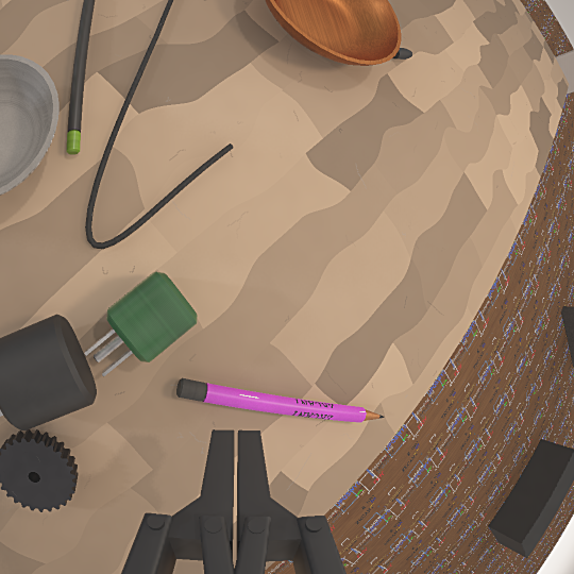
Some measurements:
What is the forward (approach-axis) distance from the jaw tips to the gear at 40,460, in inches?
about 0.7 inches
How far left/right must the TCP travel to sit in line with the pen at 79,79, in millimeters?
88 millimeters to the left
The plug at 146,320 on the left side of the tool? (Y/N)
Y
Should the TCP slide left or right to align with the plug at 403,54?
right
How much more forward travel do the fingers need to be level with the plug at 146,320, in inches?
about 2.0 inches
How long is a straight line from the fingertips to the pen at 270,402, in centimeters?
about 8.5 centimeters
